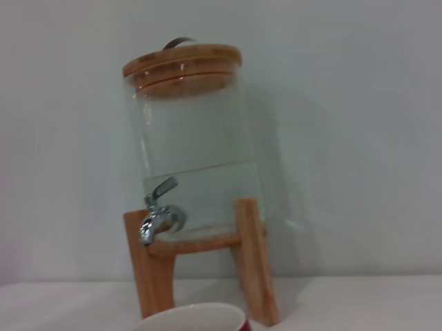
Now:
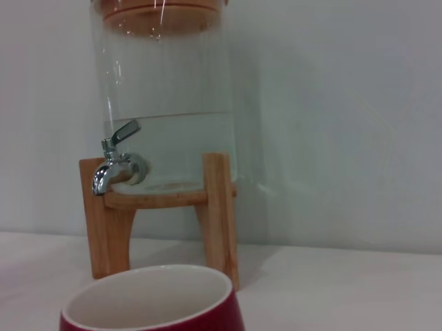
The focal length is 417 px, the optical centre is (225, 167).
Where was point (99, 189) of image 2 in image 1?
[146, 240]
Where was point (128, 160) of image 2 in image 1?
[167, 211]
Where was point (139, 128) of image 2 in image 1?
[176, 183]
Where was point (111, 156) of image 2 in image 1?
[153, 210]
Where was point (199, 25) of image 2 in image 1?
[219, 88]
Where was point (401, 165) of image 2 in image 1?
[418, 191]
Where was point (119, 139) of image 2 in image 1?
[159, 194]
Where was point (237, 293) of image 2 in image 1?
[276, 325]
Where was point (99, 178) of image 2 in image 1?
[144, 230]
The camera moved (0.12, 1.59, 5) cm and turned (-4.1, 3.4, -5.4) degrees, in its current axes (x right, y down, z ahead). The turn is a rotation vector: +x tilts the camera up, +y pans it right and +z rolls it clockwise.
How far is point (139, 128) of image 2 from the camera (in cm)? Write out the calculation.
Match in image 1: (176, 183)
Lens distortion: small
With the camera's turn undone = (176, 183) rotated by (4.1, -3.4, 5.4) degrees = (151, 147)
Shift in y = 147 − 128 = 19 px
Pixels from centre = 147 − 167 = -20 px
Depth = (focal length × move down − pixels from centre × move ahead) ÷ shift = (417 × 1.59 − (-20) × 5) ÷ 19 = (663.03 − (-100)) ÷ 19 = 763.03 ÷ 19 = 40.2 cm
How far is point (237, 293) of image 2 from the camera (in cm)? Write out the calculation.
Match in image 1: (276, 325)
Lens distortion: small
With the camera's turn undone = (276, 325) rotated by (4.1, -3.4, 5.4) degrees = (237, 294)
Shift in y = 294 − 293 = 1 px, too small to triangulate
Depth by eye ≈ 42.4 cm
